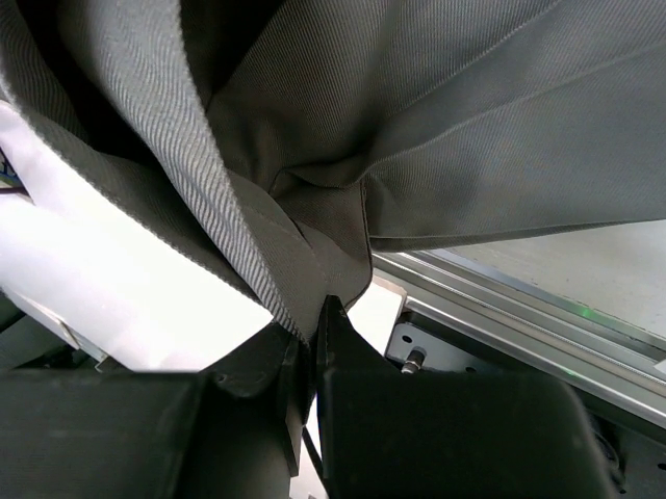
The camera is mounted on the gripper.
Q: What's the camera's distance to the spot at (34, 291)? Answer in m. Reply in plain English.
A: Seen from the camera, the spot at (34, 291) lies at a depth of 0.735 m.
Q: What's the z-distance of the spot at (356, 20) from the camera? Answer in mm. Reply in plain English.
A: The distance from the camera to the spot at (356, 20) is 133 mm.
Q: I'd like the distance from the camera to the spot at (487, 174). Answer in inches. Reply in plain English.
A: Looking through the camera, the spot at (487, 174) is about 6.1 in away.
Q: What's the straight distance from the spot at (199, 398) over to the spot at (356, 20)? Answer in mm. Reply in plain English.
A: The straight-line distance between the spot at (199, 398) and the spot at (356, 20) is 134 mm.
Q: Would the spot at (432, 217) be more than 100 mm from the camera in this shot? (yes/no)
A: Yes.
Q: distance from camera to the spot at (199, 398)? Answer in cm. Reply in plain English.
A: From where the picture was taken, the spot at (199, 398) is about 3.8 cm away.
